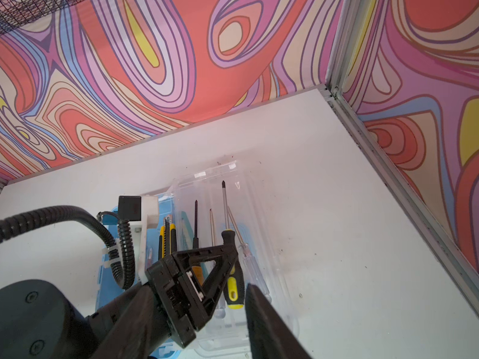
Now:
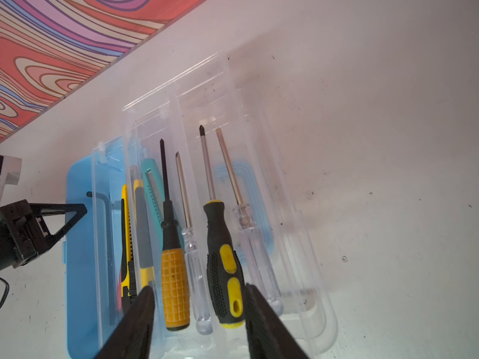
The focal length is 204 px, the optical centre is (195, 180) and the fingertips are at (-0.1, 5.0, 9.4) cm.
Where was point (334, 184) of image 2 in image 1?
[295, 245]
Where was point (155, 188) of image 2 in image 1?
[185, 230]
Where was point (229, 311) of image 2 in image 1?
[229, 298]
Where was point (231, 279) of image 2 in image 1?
[230, 278]
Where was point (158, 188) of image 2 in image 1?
[188, 230]
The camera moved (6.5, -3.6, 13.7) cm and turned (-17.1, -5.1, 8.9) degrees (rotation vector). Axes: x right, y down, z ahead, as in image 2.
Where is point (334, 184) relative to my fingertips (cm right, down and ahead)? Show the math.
In image 1: (295, 245)
Lens distortion: small, but non-square pixels can throw off triangulation
Depth ≈ 24.0 cm
Right of the camera = (x − centre x) × depth ÷ focal length = (334 − 195) × 24.0 ÷ 204 = 16.4 cm
Down from the camera = (y − centre y) × depth ÷ focal length = (184 − 180) × 24.0 ÷ 204 = 0.5 cm
From the fingertips = (right, down, depth) − fingertips = (16.4, 0.5, 24.0) − (-0.1, 5.0, 9.4) = (16.5, -4.5, 14.6) cm
Would closing now pinch that exact spot? no
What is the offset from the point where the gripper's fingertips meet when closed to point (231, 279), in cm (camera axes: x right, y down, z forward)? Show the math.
In image 1: (230, 278)
Lens distortion: small, but non-square pixels can throw off triangulation
Depth ≈ 13.7 cm
Right of the camera ≈ 2.5 cm
Down from the camera ≈ 6.2 cm
From the fingertips = (right, down, depth) − fingertips = (2.5, 6.2, 13.7) − (-0.1, 5.0, 9.4) = (2.6, 1.2, 4.3) cm
Would closing now pinch that exact spot? no
